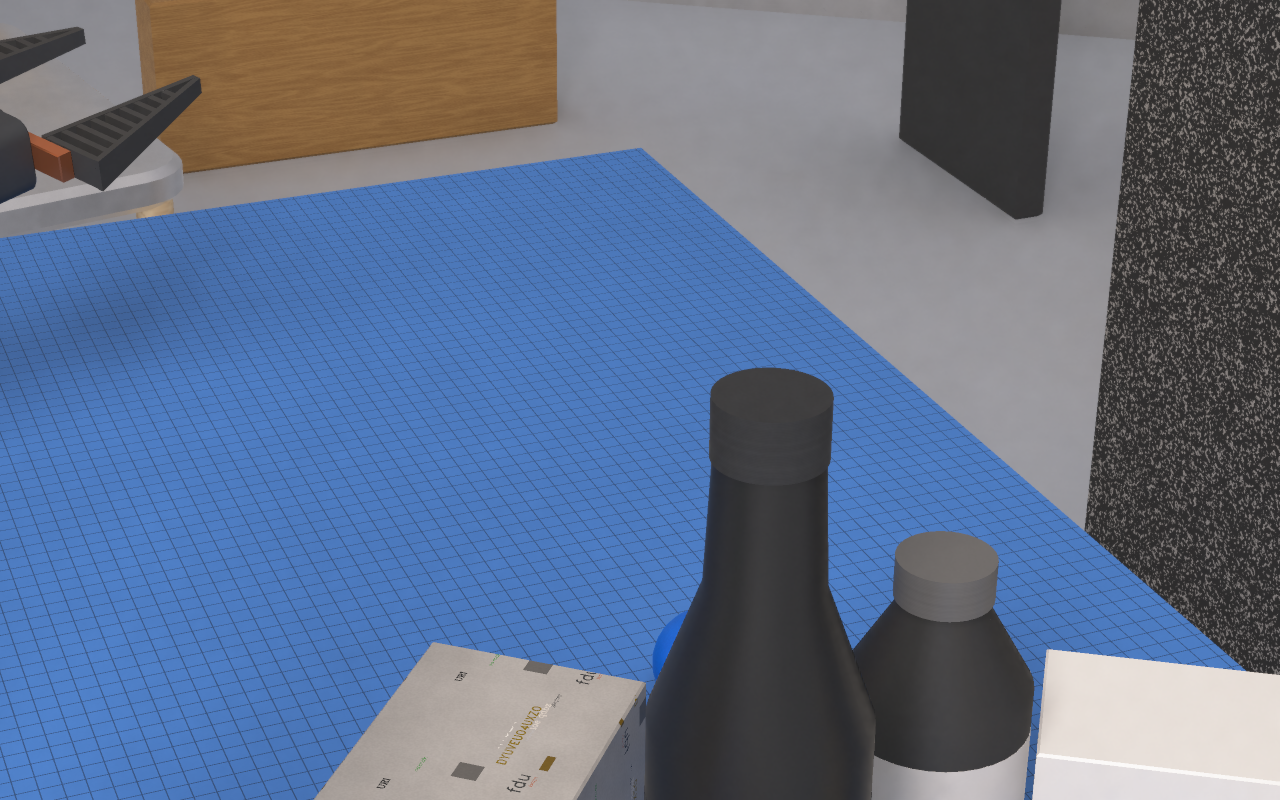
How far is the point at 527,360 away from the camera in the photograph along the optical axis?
113.8 cm

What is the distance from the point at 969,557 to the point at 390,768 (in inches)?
7.23

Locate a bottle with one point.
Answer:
(946, 678)

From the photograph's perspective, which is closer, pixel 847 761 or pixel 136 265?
pixel 847 761

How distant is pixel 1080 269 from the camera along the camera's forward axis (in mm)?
2791

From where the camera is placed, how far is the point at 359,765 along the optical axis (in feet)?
2.40

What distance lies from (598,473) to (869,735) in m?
0.43

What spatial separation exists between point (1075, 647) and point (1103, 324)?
1.78m

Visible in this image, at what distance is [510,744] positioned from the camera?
29.17 inches

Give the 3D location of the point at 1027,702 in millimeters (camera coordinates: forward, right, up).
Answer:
(714, 114, -89)

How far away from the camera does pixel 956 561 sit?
0.70 m

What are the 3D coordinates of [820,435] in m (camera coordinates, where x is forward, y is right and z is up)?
(0.586, 0.043, -0.009)

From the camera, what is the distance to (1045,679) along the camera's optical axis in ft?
2.54

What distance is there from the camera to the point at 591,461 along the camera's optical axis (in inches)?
41.32

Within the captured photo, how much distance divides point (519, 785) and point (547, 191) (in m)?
0.65

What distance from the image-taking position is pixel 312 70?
9.968 feet

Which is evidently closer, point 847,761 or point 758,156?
point 847,761

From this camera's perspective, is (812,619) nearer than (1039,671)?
Yes
